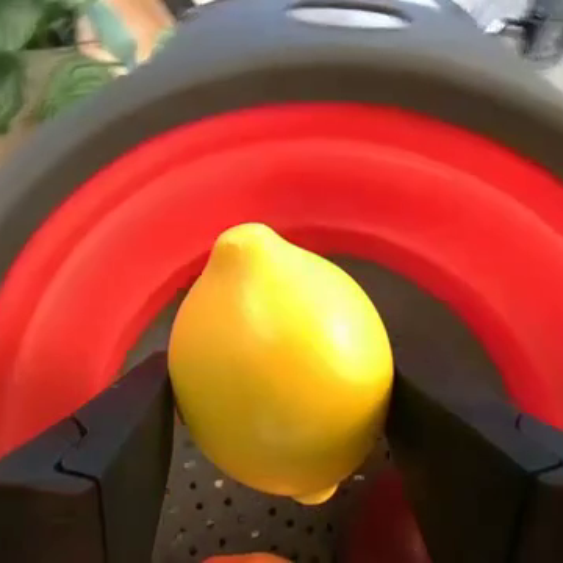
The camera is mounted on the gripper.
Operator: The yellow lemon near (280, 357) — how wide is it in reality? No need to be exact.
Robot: Approx. 4cm
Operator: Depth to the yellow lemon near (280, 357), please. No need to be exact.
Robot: Approx. 8cm
